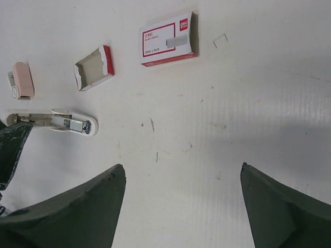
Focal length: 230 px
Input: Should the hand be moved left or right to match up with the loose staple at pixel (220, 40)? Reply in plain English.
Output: Right, no doubt.
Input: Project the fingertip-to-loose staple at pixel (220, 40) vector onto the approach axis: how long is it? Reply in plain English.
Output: Approximately 4.9 in.
